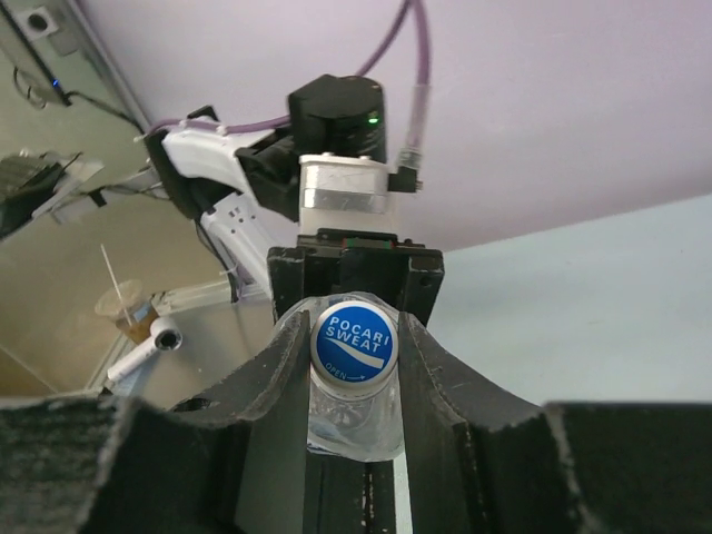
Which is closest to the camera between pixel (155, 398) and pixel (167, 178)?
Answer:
pixel (167, 178)
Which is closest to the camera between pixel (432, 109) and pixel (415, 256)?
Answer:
pixel (415, 256)
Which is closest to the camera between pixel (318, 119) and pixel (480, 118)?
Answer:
pixel (318, 119)
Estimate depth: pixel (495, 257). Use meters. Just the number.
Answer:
0.819
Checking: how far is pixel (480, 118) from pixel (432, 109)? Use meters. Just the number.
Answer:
0.087
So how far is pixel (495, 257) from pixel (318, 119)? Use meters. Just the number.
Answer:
0.610
